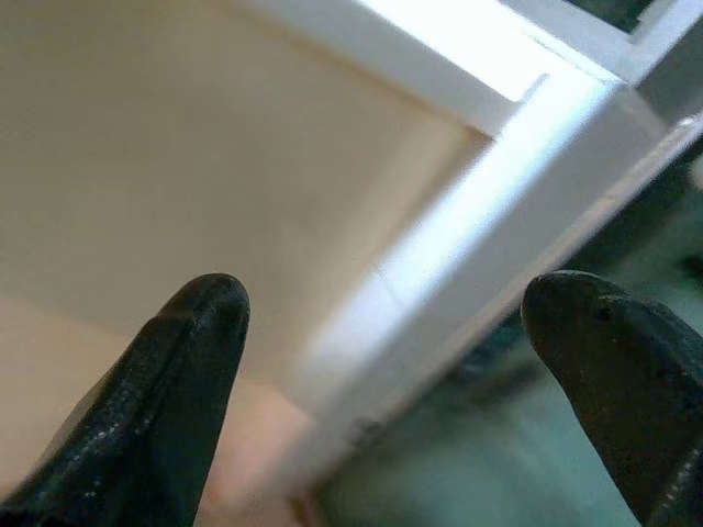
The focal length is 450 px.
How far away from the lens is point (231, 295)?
90 millimetres

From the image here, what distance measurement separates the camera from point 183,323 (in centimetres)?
7.3

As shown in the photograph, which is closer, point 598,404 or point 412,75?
point 598,404

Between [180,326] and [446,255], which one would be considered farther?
[446,255]

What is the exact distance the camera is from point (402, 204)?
39.4cm

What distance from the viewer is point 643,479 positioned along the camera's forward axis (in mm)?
69

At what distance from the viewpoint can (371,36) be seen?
0.270 metres

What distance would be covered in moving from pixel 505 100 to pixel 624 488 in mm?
333

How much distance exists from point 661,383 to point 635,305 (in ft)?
0.046

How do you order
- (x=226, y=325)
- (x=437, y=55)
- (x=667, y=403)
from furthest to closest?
(x=437, y=55) > (x=226, y=325) > (x=667, y=403)

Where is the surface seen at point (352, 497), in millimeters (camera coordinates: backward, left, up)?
(-888, 3, -483)

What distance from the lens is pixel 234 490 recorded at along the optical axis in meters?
0.864

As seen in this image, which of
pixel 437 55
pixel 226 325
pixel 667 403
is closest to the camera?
pixel 667 403

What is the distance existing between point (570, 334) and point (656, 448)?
25 mm

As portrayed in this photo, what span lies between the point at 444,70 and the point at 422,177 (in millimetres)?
92

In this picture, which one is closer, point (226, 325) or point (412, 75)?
point (226, 325)

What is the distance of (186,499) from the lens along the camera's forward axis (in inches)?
2.71

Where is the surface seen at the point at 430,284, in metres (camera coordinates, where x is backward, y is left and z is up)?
(-0.423, -0.073, -0.025)

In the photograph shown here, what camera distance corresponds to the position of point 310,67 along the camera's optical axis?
10.46 inches

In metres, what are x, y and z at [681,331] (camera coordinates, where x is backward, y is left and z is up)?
(-0.068, -0.050, -0.011)

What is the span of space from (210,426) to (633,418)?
0.230ft

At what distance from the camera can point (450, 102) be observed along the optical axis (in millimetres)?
332

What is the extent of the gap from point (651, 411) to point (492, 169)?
331mm
